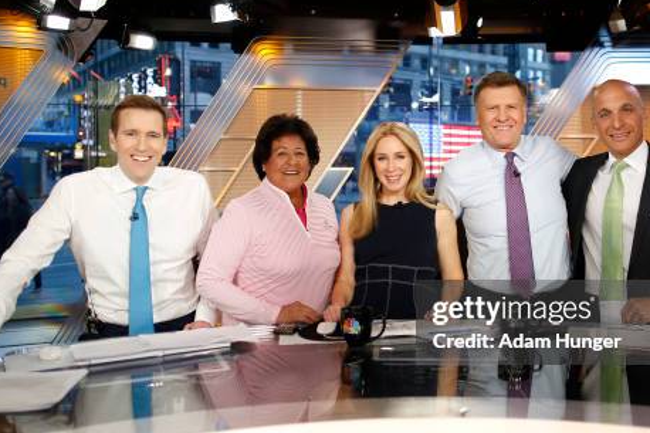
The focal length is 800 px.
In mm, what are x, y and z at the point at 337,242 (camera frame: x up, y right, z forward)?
(-89, 42, 2764)

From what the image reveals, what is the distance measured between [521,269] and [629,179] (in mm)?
472

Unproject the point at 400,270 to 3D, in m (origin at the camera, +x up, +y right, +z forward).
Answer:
(-0.17, 0.24, 2.54)

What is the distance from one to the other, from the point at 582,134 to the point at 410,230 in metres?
4.87

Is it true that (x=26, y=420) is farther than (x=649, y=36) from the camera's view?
No

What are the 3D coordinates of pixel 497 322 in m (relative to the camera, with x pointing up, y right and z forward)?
(-0.22, 0.36, 1.67)

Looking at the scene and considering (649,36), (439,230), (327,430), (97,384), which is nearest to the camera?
(327,430)

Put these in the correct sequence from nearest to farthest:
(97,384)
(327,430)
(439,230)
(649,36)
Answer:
1. (327,430)
2. (97,384)
3. (439,230)
4. (649,36)

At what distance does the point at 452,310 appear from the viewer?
1.70 meters

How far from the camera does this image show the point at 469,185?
289cm

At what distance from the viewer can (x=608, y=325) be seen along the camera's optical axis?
176 cm

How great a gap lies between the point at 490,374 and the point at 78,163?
571 centimetres

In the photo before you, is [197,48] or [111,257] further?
[197,48]

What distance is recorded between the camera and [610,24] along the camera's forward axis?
255 inches

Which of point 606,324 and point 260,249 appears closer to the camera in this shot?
point 606,324

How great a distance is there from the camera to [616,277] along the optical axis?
104 inches

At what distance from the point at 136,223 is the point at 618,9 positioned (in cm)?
486

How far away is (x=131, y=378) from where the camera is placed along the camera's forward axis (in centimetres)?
164

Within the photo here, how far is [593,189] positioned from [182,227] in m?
1.43

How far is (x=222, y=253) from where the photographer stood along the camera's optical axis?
2.62 m

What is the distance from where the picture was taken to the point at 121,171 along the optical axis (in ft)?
8.93

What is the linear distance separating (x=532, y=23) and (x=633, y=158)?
4409 mm

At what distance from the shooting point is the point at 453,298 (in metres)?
1.71
